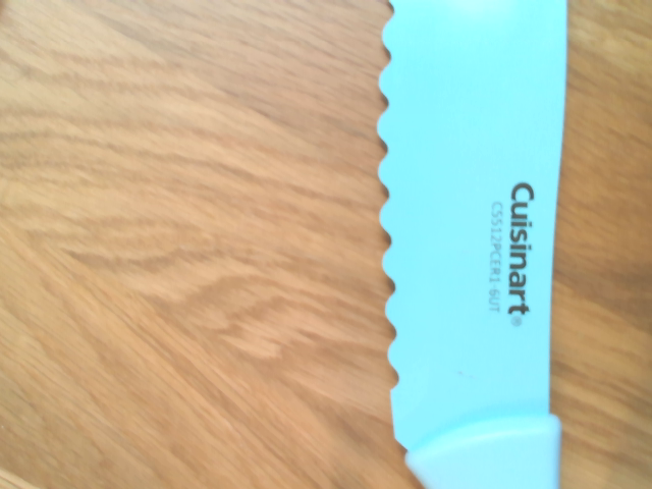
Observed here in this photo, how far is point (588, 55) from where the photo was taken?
0.144 meters

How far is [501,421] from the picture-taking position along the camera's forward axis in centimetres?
13.9

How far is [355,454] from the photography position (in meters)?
0.147

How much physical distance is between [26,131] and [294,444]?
0.096 m

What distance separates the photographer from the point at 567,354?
146 millimetres

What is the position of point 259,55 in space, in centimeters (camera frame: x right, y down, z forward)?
(-1.5, -4.4, 14.3)

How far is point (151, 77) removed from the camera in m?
0.143

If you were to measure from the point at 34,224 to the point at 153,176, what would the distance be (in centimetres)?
3.0

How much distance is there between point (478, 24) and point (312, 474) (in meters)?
0.111

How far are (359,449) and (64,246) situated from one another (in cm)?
8.4

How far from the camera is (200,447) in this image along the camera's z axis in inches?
5.74

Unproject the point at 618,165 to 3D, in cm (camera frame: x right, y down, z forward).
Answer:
(6.8, -1.9, 14.5)

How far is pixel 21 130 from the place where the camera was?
0.143m

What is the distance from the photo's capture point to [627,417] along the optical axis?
147mm

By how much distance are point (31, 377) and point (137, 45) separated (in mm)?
81

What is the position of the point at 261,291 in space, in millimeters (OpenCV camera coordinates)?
(-15, 11, 145)

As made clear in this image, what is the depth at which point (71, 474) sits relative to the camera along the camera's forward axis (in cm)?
14.6

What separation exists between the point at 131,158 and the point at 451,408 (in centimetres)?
9.3
